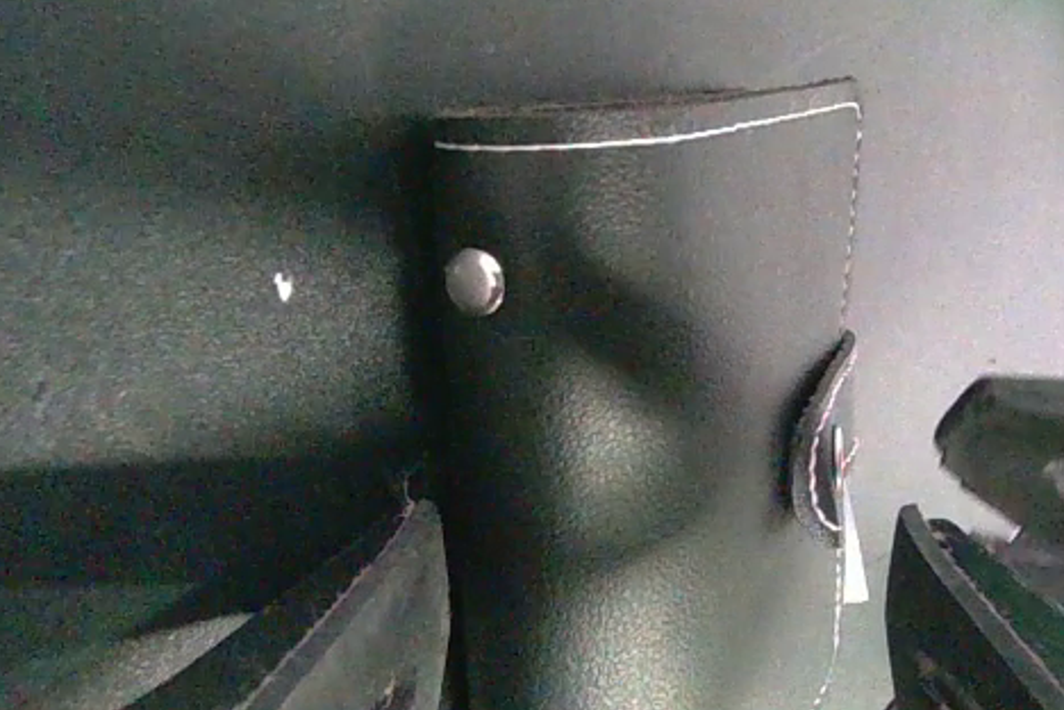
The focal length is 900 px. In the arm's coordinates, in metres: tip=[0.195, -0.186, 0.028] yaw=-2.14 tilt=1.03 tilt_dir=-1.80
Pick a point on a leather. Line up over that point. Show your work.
Leather: pixel (639, 385)
Going straight down, the gripper lands at: (640, 555)
Error right in the image ≈ 0.000 m
Error up in the image ≈ 0.019 m
Image right, in the arm's axes = (cos(yaw), sin(yaw)) = (cos(-2.14), sin(-2.14)) = (-0.539, -0.842)
Image up, in the arm's axes = (-sin(yaw), cos(yaw)) = (0.842, -0.539)
Move = error right * image right + error up * image up = 0.000 * (-0.539, -0.842) + 0.019 * (0.842, -0.539) = (0.016, -0.010) m
New position = tip + move = (0.195, -0.186) + (0.016, -0.010) = (0.211, -0.196) m
Distance to move = sqrt(0.016^2 + (-0.010)^2) = 0.019 m
Lined up to begin with (within 0.02 m)? 0.019 < 0.02, so yes
